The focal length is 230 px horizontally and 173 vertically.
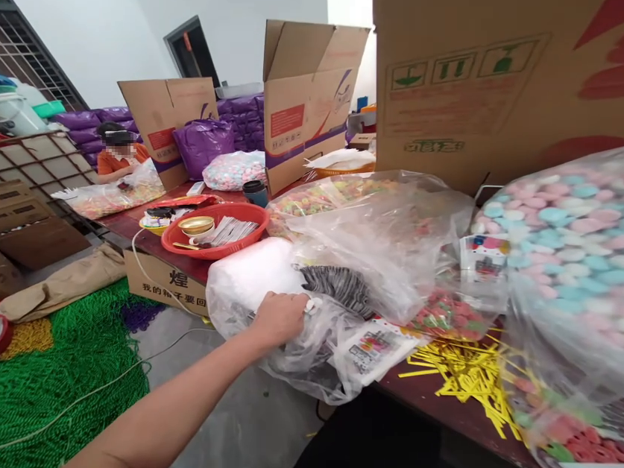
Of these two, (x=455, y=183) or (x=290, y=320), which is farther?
(x=455, y=183)

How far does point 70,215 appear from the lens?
1741 millimetres

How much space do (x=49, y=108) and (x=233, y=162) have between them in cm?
200.9

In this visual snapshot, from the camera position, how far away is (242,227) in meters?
0.62

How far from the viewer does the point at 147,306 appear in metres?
1.06

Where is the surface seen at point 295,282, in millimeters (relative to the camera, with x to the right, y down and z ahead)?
(-37, 125, 469)

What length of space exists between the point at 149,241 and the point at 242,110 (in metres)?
2.28

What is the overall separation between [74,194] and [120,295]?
0.75 meters

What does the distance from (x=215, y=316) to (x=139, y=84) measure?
1128 mm

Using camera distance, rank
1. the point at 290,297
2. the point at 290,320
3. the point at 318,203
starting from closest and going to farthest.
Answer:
the point at 290,320, the point at 290,297, the point at 318,203

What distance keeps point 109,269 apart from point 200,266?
3.301 feet

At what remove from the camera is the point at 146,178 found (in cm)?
106.0

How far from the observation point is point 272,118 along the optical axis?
0.68m

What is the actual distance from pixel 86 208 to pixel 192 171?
56.8 cm

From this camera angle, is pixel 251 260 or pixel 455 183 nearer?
pixel 251 260

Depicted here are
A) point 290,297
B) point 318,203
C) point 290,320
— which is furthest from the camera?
point 318,203

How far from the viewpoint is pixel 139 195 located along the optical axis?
3.286 ft

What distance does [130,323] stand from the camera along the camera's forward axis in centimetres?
100.6

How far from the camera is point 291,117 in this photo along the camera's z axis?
759 millimetres

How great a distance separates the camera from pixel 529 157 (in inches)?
23.14

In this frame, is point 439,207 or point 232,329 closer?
point 232,329

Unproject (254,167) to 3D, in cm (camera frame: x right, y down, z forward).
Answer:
(-23.9, -36.5, 92.6)

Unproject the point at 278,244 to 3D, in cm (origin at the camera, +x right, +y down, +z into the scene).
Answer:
(-7.9, 3.1, 53.5)
